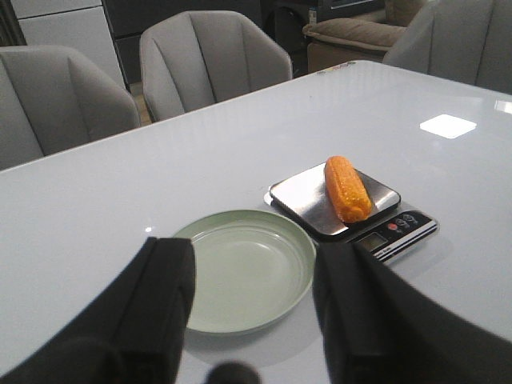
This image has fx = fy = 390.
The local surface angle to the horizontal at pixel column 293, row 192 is 1°.
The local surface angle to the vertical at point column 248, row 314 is 88°.
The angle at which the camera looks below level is 34°.
